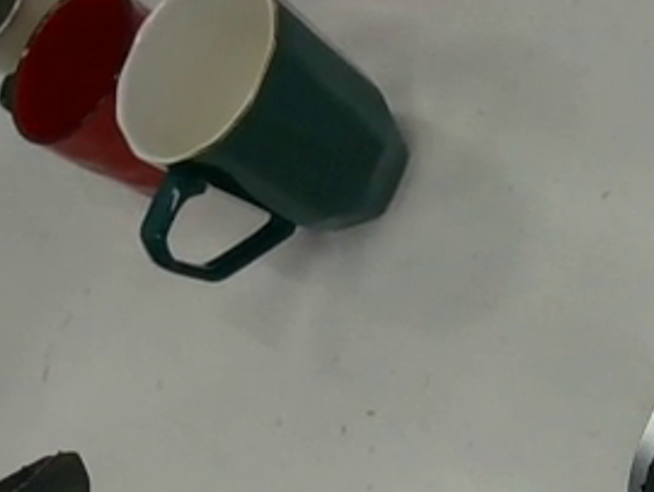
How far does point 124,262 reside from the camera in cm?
54.4

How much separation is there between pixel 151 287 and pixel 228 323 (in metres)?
0.066

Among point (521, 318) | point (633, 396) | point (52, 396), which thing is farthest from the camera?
point (52, 396)

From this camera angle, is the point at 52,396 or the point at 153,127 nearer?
the point at 153,127

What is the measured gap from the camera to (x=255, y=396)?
0.454 meters

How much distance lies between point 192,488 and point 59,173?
0.806 ft

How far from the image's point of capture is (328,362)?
17.07 inches

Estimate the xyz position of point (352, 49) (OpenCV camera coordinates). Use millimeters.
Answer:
(13, -98, 492)

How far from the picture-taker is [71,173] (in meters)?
0.604

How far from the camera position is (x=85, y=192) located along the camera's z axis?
589 millimetres

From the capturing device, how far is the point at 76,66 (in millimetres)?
515

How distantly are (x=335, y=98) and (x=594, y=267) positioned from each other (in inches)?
4.83

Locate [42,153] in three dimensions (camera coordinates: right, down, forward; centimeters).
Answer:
(-18.3, -5.8, 63.1)

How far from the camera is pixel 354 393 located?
41.9 centimetres

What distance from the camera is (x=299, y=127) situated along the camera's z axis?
37.4 cm

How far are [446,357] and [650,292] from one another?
0.089 m

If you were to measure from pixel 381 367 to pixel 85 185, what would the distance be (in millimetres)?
260

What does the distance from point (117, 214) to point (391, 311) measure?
211 mm

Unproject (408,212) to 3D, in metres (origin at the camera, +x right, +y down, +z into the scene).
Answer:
(0.037, -0.015, 0.435)

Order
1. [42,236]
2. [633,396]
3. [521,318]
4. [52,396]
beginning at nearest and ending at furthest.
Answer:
1. [633,396]
2. [521,318]
3. [52,396]
4. [42,236]

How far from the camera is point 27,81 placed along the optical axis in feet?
1.667

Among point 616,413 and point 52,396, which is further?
point 52,396

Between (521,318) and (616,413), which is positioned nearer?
(616,413)
